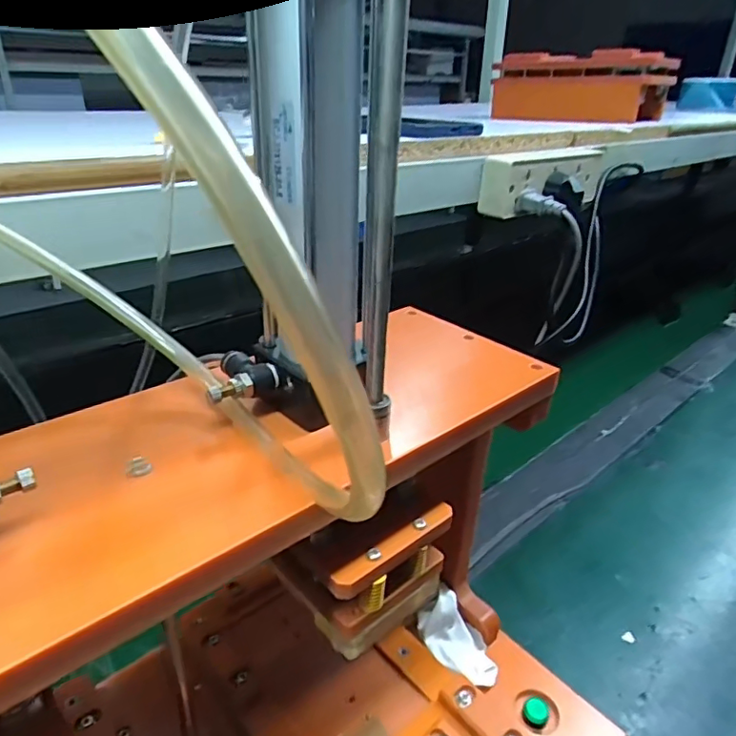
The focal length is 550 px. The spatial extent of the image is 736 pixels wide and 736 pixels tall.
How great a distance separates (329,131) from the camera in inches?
7.98

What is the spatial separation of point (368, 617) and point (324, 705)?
0.135 m

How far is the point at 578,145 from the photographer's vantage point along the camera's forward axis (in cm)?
58.9

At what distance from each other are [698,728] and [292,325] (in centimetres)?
60.4

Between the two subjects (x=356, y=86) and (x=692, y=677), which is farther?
(x=692, y=677)

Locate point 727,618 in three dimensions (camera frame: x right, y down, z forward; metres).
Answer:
(0.397, 0.276, 0.607)

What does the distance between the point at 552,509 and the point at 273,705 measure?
1.596 ft

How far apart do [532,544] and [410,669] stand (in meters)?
0.346

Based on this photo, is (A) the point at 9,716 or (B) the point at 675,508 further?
(B) the point at 675,508

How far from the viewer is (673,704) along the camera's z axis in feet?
1.683

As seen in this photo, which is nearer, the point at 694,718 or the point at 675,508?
the point at 694,718

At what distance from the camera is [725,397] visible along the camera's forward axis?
1.085m

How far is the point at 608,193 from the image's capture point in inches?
72.69

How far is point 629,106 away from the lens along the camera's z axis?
78.0 centimetres

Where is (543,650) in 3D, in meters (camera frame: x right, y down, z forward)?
(0.182, 0.292, 0.569)

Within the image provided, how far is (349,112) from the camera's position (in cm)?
20.7

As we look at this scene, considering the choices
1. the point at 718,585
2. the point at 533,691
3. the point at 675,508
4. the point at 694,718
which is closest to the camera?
the point at 533,691

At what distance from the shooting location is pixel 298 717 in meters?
0.340

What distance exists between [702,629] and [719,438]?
46.7 cm

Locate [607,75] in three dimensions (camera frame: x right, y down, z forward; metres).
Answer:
(0.348, -0.425, 0.801)

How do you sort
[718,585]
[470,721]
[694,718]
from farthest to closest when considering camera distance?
[718,585] → [694,718] → [470,721]

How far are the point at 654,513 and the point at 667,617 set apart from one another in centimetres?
19.0

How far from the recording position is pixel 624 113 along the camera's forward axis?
794 millimetres
